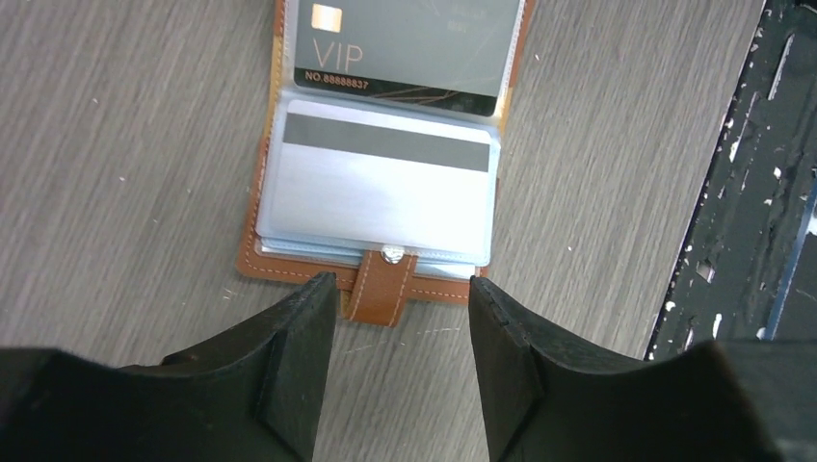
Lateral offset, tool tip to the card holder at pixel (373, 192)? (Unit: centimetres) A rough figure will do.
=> 1 cm to the left
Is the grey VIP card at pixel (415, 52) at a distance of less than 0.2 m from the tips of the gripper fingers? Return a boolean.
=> true
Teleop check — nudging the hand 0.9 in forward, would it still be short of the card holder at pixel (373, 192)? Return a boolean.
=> true
